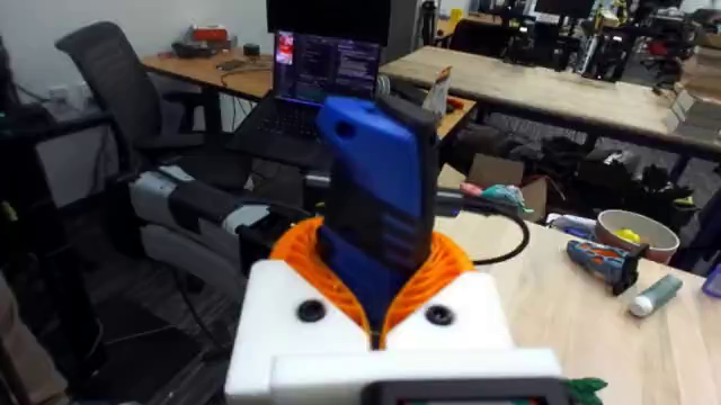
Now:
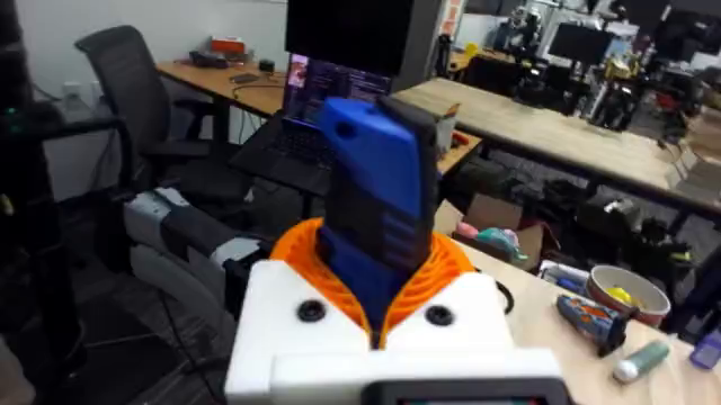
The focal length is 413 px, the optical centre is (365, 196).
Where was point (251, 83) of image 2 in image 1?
[238, 69]
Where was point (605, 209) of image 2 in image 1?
[605, 162]
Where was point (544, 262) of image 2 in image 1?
[550, 215]
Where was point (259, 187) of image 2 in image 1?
[258, 174]
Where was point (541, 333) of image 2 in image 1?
[552, 279]
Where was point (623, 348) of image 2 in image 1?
[636, 285]
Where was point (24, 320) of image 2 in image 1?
[42, 325]
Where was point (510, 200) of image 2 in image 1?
[511, 159]
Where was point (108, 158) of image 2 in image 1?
[104, 159]
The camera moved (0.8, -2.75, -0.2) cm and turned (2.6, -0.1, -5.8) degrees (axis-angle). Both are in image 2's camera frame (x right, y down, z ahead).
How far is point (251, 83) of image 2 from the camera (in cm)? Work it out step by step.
In image 1: (238, 69)
Lens distortion: small
Without the rotation = (238, 69) rotated by (-2.6, 0.1, 5.8) degrees = (253, 77)
Disparity in y = 77 − 83 = -6 px, too small to triangulate
Depth ≈ 200.6 cm
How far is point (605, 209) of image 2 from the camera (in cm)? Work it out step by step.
In image 1: (605, 162)
Lens distortion: small
Without the rotation = (605, 162) rotated by (-2.6, 0.1, 5.8) degrees = (607, 205)
Disparity in y = 205 − 209 = -4 px, too small to triangulate
Depth ≈ 249.0 cm
